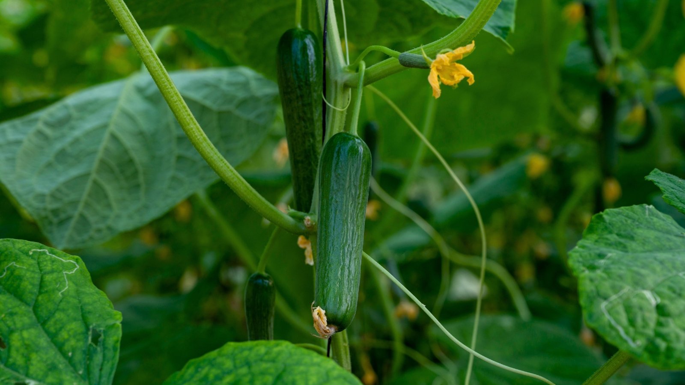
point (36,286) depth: 63.7 centimetres
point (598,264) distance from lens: 58.8 centimetres
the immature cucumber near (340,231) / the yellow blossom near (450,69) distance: 13.1 centimetres
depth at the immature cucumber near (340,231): 59.5 centimetres
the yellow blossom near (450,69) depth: 59.5 centimetres
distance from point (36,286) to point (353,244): 23.2 centimetres
